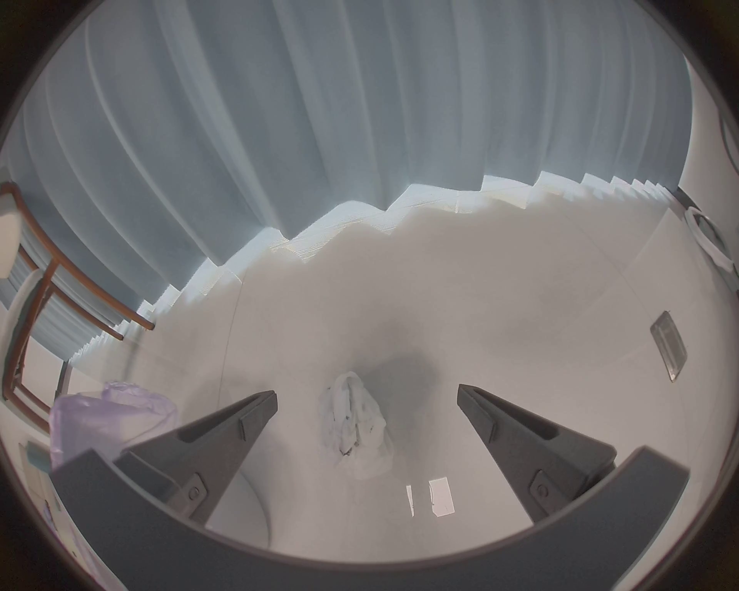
Is pixel (525, 349) more than 50 centimetres from where the picture was taken? Answer yes or no. no
Can you tell how far pixel (454, 186) is from the camera, in centimeters? Looks like 40.0 centimetres.
how far pixel (525, 349) from pixel (415, 386)
I need it in centimeters. About 15.0 centimetres.
which of pixel (384, 282) and pixel (415, 386) does the camera see from farther away Pixel (384, 282) sits farther back.
